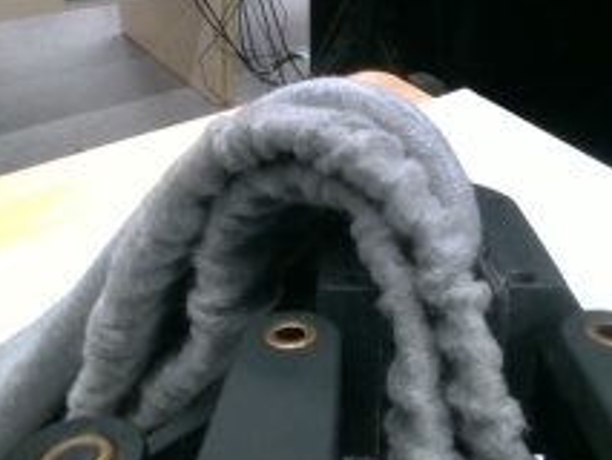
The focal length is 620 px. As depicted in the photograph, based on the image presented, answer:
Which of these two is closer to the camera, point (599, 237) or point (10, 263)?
point (10, 263)

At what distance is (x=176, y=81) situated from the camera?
1.77m

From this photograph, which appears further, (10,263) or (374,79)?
(374,79)

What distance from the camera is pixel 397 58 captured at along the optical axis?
4.945 feet

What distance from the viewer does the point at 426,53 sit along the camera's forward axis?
1.53 m

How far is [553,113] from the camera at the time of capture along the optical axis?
4.300ft

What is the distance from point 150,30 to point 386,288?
1.91 m

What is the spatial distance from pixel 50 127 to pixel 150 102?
0.869 ft

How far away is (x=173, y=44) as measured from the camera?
5.751 feet

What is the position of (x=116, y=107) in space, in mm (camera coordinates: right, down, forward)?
(-491, -320, 1644)

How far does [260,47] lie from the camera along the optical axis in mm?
1707

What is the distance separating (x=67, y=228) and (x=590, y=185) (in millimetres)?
335

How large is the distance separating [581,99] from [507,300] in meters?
1.31

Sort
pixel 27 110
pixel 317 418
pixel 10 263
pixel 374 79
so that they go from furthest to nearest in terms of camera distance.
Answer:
pixel 27 110
pixel 374 79
pixel 10 263
pixel 317 418

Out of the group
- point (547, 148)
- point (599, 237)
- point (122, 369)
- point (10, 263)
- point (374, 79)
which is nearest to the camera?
point (122, 369)

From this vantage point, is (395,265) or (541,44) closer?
(395,265)

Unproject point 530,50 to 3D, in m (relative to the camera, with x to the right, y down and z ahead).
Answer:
(0.493, -0.395, 1.317)

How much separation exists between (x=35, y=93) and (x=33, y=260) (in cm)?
149.8

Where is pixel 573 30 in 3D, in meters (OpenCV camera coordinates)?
(0.542, -0.405, 1.205)

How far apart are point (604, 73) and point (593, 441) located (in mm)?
1281

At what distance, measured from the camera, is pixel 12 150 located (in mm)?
1456

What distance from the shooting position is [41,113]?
158.8 cm

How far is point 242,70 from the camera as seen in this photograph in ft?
5.65
